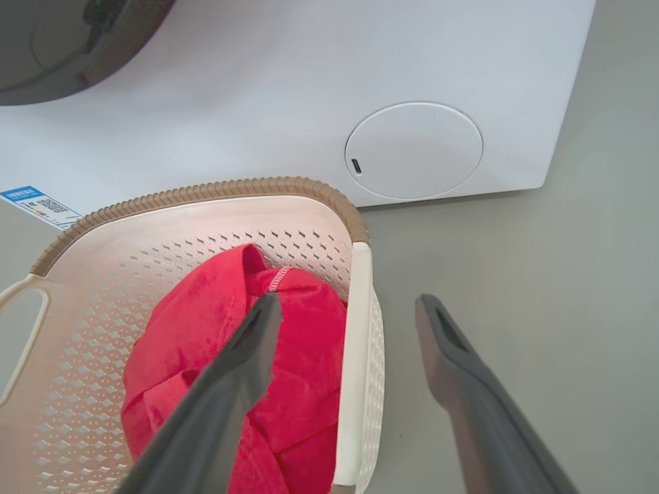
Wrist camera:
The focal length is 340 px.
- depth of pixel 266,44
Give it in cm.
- 18.8 cm
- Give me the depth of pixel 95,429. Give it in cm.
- 28.7 cm
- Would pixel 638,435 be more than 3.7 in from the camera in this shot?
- yes
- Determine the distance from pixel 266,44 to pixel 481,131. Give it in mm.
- 150 mm
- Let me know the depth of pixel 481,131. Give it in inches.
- 9.0 in
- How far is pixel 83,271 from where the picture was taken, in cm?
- 29.8 cm
